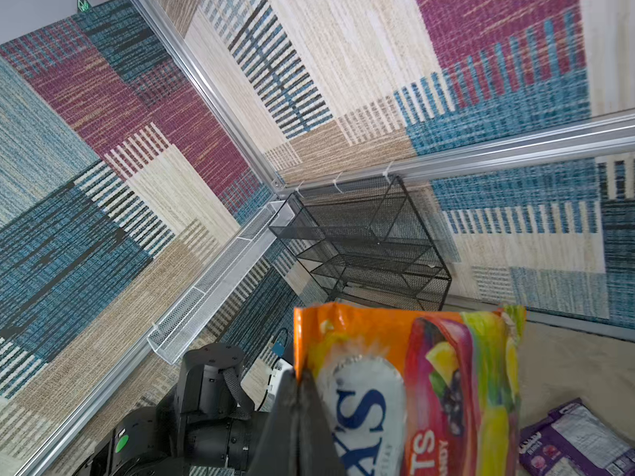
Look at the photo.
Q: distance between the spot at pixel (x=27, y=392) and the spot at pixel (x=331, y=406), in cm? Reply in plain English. The distance separating the spot at pixel (x=27, y=392) and the spot at pixel (x=331, y=406) is roughly 68.6 centimetres.
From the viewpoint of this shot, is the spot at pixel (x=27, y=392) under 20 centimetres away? No
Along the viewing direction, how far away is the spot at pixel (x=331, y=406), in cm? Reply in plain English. The spot at pixel (x=331, y=406) is at a depth of 9.4 centimetres.
